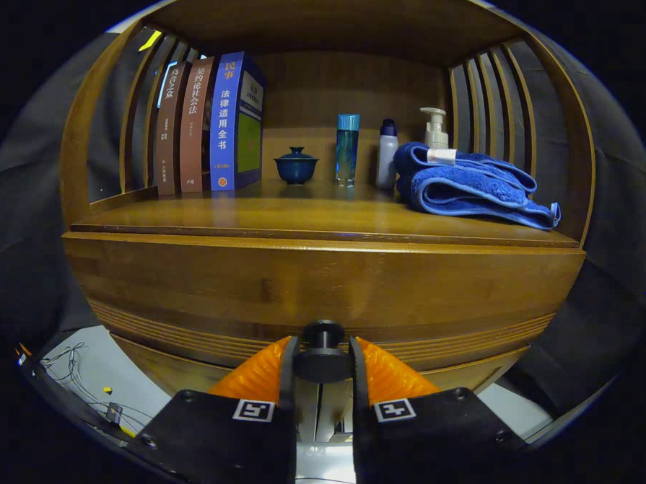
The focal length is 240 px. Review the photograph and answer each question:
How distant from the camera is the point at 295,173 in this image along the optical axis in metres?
0.355

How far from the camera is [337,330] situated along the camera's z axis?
0.138 metres

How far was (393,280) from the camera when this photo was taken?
0.428ft

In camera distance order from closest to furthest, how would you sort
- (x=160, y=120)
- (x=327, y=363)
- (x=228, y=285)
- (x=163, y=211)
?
(x=327, y=363) → (x=228, y=285) → (x=163, y=211) → (x=160, y=120)

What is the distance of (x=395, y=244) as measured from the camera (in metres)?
0.131

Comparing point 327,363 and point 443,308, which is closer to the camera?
point 327,363

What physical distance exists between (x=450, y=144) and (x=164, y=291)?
0.545 meters

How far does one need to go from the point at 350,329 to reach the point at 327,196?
17.0cm

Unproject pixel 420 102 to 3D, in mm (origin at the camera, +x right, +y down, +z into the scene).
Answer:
(205, -341, 387)

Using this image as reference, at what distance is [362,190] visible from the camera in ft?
1.084

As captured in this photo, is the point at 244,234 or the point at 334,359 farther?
the point at 244,234

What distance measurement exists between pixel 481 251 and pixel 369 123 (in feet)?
1.316

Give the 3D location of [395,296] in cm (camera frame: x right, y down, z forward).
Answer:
(4.3, 3.7, 13.4)

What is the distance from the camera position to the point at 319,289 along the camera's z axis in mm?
132

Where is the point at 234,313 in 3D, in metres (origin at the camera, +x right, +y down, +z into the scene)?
(-0.058, 0.053, 0.140)

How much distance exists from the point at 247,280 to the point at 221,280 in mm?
18

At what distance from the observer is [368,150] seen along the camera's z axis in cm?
43.8

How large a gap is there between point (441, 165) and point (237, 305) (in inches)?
8.65

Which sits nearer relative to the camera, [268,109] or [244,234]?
[244,234]

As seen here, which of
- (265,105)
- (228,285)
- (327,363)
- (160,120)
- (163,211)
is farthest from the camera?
(265,105)

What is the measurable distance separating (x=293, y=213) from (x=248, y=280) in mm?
72

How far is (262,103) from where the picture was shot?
378 mm

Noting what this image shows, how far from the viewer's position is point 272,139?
431 millimetres
